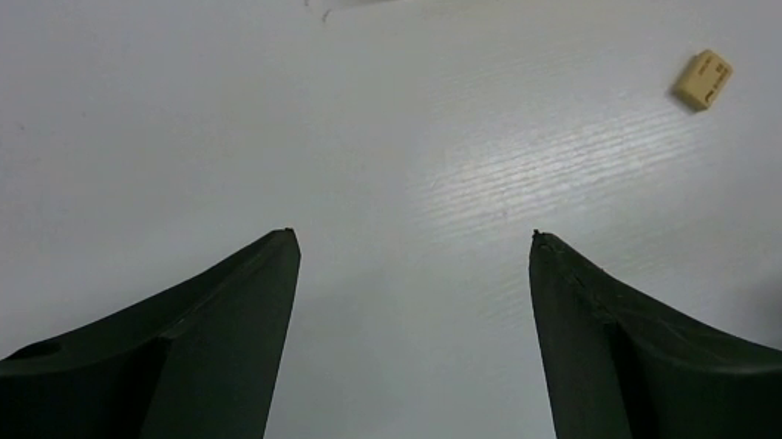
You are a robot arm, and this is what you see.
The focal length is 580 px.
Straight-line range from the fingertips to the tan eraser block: 0.280 m.
